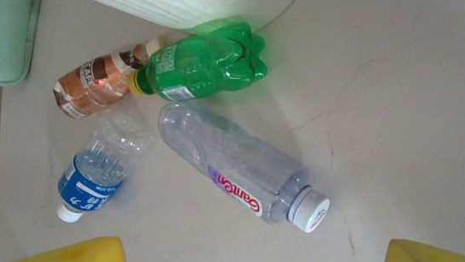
### With the picture turned half a revolution, where would the orange-brown bottle at (x=93, y=86) lie relative to the gripper, right or left?
right

### Does moving the orange-brown bottle at (x=93, y=86) to the image centre require decreasing its x-coordinate?
no

